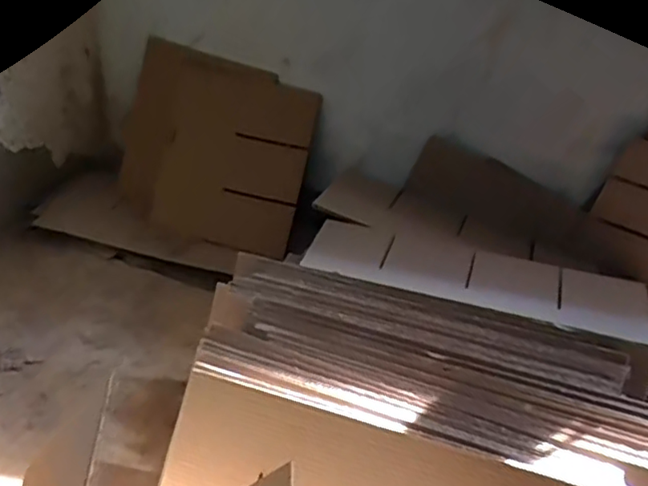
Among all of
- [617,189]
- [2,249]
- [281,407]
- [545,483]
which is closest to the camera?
[545,483]

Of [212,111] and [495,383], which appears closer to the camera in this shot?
[495,383]

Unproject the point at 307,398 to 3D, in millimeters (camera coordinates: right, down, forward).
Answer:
(-13, 125, 496)

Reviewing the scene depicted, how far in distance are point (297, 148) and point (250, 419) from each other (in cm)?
40.9

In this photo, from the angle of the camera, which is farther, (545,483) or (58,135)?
(58,135)

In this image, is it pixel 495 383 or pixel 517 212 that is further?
pixel 517 212

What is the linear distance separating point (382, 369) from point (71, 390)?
1.054ft

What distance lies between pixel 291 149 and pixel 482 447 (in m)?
0.47

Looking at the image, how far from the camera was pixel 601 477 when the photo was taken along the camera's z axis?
1.474 ft

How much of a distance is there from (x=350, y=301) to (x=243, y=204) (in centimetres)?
30.2

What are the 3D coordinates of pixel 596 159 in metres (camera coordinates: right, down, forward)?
(0.289, -0.089, 0.656)

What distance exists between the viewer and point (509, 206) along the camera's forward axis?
0.81 metres

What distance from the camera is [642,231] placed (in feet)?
2.56

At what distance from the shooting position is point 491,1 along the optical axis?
2.322 feet

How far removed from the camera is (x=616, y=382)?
51.2 cm

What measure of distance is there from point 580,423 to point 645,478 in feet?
0.19

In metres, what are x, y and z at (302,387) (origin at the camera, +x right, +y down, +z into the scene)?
(-0.017, 0.118, 0.504)

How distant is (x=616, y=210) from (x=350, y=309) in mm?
378

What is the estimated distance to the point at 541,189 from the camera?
0.75 metres

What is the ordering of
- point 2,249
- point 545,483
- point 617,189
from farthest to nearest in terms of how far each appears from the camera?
point 2,249, point 617,189, point 545,483

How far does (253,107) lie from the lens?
813 mm

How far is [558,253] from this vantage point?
860 mm

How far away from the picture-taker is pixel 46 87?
832 mm
